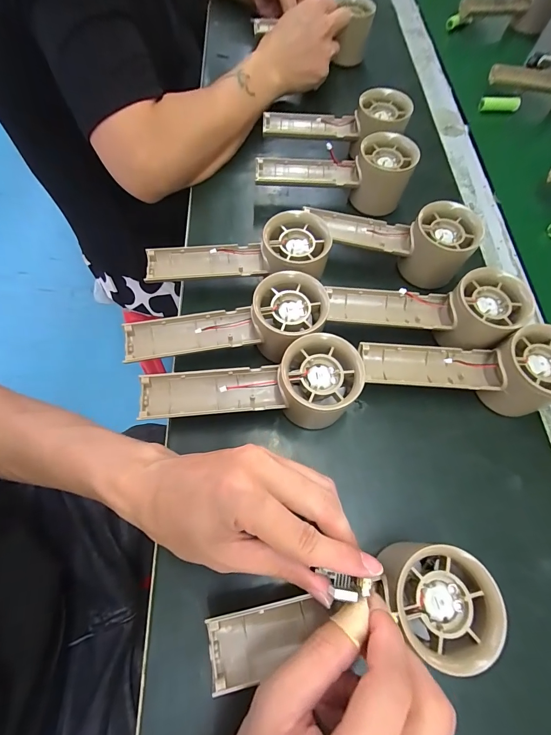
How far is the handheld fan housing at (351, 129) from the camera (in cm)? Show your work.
Opposite edges: (262, 135), (412, 101)
Actual size ≈ 17.1 cm
Size in the image = √((412 − 262)² + (135 − 101)²) = 154 px
Focal length ≈ 340 px
Depth = focal length × actual size ÷ size in the image = 340 × 17.1 ÷ 154 = 37.8 cm
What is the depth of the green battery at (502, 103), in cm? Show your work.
Opposite edges: (478, 104), (520, 104)
Actual size ≈ 5.6 cm
Size in the image = 520 − 478 = 42 px
Depth = focal length × actual size ÷ size in the image = 340 × 5.6 ÷ 42 = 45.3 cm
